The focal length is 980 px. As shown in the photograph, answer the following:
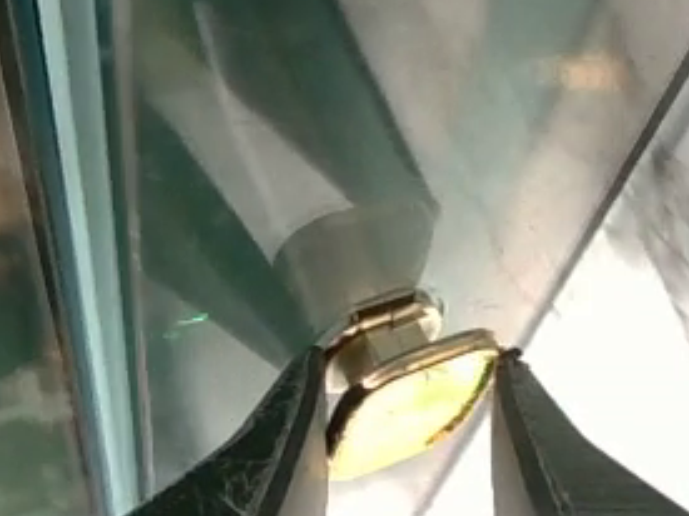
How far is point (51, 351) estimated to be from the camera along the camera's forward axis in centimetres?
17.7

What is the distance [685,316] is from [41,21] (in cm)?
10.2

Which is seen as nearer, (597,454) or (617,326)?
(597,454)

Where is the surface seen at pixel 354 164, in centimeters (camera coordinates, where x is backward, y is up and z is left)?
(-16.3, 1.6, -0.2)

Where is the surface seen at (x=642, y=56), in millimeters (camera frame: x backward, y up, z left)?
(-142, 30, -44)

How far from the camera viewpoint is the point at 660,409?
6.38 inches

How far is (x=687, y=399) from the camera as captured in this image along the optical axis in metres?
0.154

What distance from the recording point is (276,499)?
0.093m

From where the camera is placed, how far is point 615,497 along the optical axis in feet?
0.296

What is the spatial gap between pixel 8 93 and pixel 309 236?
0.059 metres

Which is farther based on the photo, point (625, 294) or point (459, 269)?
point (459, 269)

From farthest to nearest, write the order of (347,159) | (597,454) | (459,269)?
(459,269)
(347,159)
(597,454)

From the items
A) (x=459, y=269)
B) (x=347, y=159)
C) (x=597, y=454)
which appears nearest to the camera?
(x=597, y=454)

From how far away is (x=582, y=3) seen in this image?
0.146 meters

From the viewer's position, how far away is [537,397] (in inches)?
4.86

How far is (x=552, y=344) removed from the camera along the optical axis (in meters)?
0.192

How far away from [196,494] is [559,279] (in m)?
0.111

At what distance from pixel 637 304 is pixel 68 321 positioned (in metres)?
0.097

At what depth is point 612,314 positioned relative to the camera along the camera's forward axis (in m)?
0.169

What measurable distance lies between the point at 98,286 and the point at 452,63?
2.74 inches

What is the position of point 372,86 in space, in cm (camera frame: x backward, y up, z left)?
(-15.3, 2.7, -0.4)

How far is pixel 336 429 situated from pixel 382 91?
53 mm
